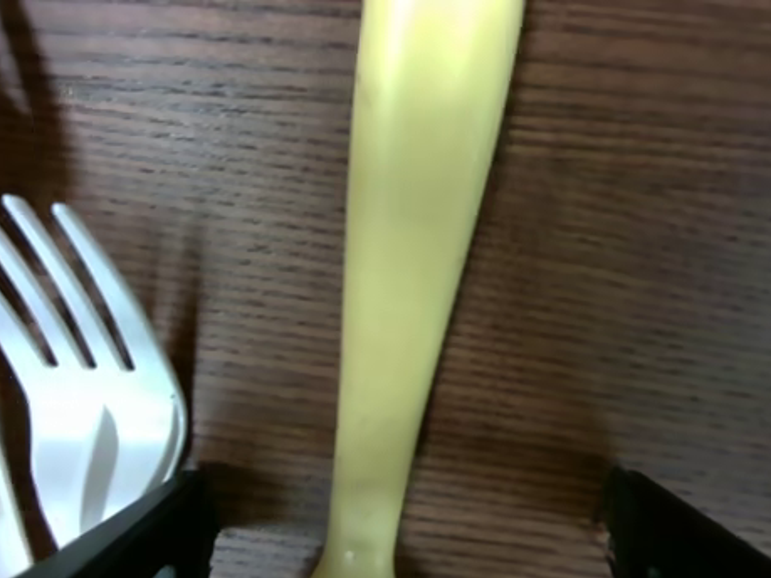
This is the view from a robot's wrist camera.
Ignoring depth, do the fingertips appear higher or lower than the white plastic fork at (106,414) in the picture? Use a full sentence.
In the picture, the fingertips appear lower than the white plastic fork at (106,414).
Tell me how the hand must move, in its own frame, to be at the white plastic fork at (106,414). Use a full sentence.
Reaching the white plastic fork at (106,414) means the fingers travel 2.0 inches left, 0.6 inches up and 0.1 inches forward.
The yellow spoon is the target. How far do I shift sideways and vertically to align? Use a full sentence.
To line the gripper up with the yellow spoon, it should move 0.1 inches right and 2.8 inches up.
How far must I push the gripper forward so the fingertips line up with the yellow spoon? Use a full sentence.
The fingertips would come level with the yellow spoon after a forward move of 0.6 inches.
